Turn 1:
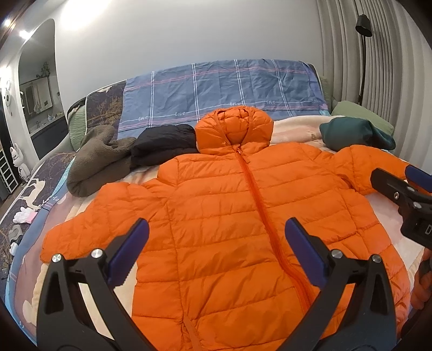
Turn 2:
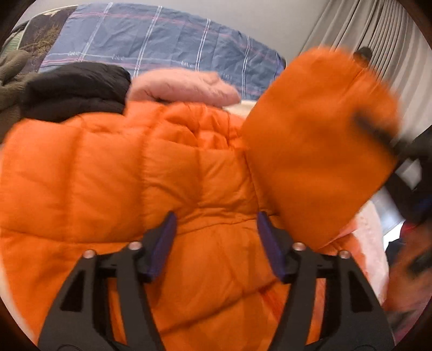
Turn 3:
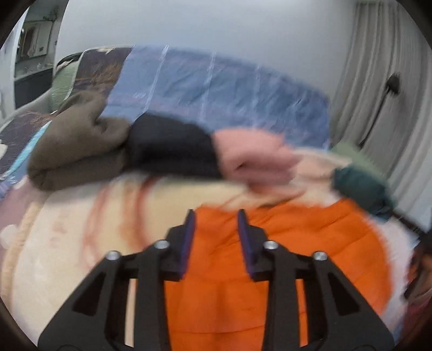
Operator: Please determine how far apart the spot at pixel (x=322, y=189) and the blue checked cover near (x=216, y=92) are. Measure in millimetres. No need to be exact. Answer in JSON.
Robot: {"answer_mm": 746}
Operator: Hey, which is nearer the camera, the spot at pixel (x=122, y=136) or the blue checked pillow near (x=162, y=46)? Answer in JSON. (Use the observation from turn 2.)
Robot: {"answer": "spot at pixel (x=122, y=136)"}
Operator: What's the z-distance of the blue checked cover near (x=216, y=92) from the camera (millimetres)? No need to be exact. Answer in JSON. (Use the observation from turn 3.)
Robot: {"answer_mm": 879}
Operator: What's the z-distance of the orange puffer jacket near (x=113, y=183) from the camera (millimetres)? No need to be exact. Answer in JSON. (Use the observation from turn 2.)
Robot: {"answer_mm": 109}
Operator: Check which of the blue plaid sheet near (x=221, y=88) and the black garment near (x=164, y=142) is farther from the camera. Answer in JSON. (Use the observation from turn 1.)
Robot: {"answer": "blue plaid sheet"}
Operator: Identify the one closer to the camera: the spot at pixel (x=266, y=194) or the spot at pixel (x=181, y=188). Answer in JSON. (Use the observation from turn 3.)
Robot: {"answer": "spot at pixel (x=181, y=188)"}
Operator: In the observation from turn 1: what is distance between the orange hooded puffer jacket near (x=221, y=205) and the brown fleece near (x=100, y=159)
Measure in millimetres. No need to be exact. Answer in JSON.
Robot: {"answer_mm": 369}
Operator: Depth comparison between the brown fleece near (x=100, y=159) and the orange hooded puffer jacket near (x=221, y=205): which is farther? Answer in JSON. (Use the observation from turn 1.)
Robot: {"answer": "brown fleece"}
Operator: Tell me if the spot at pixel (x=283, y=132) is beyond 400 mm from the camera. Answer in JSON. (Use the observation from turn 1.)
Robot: {"answer": true}
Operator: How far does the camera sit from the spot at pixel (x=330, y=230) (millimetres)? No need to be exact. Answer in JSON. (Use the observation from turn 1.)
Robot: {"answer_mm": 196}
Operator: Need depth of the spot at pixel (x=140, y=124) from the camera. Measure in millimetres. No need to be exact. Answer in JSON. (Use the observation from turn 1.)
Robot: {"answer_mm": 937}
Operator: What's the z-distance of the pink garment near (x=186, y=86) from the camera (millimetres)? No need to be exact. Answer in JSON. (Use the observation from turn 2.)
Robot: {"answer_mm": 240}
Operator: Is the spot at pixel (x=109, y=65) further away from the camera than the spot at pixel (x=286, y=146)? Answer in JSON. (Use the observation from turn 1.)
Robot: {"answer": true}
